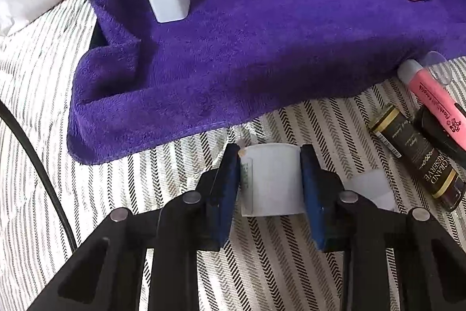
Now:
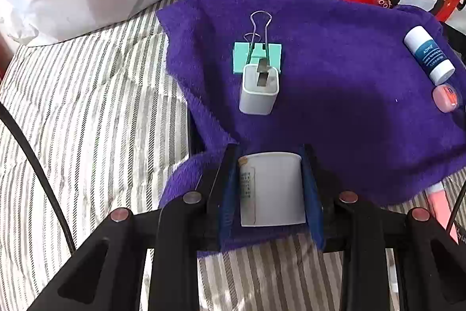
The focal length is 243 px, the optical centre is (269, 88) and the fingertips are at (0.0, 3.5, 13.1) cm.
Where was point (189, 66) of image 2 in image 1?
out of view
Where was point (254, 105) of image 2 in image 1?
[165, 10]
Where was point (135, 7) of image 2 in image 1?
out of view
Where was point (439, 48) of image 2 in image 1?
out of view
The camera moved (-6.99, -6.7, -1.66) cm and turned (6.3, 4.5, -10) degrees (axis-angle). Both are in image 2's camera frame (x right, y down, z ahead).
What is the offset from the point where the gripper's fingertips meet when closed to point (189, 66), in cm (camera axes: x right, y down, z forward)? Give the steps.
In image 1: out of view, so can't triangulate
Estimated depth: about 16.2 cm
Right of the camera: about -5.5 cm
Down from the camera: about -1.5 cm
Offset = (right, down, depth) - fingertips = (-5.5, -1.5, 16.2) - (0.0, 3.5, 13.1) = (-5.5, -5.0, 3.1) cm
Between the fingers? no
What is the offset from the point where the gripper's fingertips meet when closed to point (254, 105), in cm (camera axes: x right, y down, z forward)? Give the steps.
In image 1: (165, 10)
Lens distortion: too large to triangulate
Estimated depth: about 17.6 cm
Right of the camera = (x - centre x) * depth / focal length = (254 - 269) * 17.6 / 243 = -1.1 cm
Down from the camera = (y - centre y) * depth / focal length = (105 - 88) * 17.6 / 243 = 1.2 cm
Offset = (right, down, depth) - fingertips = (-1.1, 1.2, 17.6) - (0.0, 3.5, 13.1) = (-1.1, -2.3, 4.5) cm
Between the fingers? no
